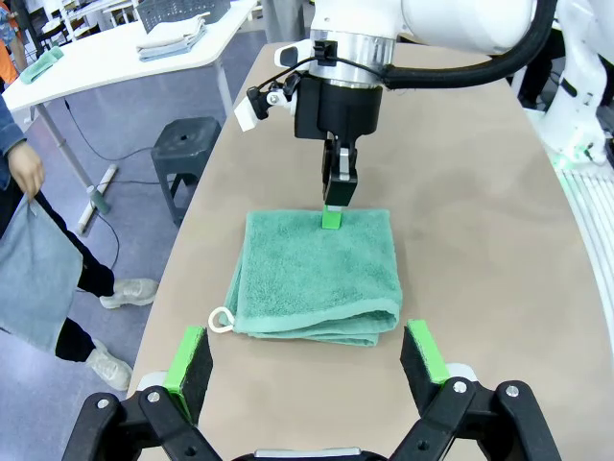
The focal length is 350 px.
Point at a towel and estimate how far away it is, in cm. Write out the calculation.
Location: (310, 282)
Edge pixels: (233, 277), (397, 277)
Apparent size = 397 - 233 = 164 px
Actual size ~ 19.5 cm
Depth = focal length * actual size / apparent size = 350 * 19.5 / 164 = 41.6 cm
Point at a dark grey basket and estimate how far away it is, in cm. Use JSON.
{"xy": [174, 13], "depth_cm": 95.2}
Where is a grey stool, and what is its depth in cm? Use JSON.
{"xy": [186, 141], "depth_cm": 134.4}
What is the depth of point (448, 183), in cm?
48.4
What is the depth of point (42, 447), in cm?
99.9
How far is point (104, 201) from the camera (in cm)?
168.5
